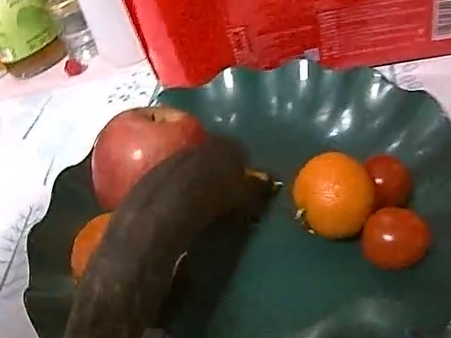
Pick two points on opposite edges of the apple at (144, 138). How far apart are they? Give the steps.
Physical size: about 5.9 cm
Opposite edges: (92, 180), (180, 110)
Size in pixels = sqrt((180 - 92)^2 + (180 - 110)^2) = 112 px
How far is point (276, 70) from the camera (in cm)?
32.8
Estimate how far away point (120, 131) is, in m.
0.246
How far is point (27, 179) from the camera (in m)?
0.341
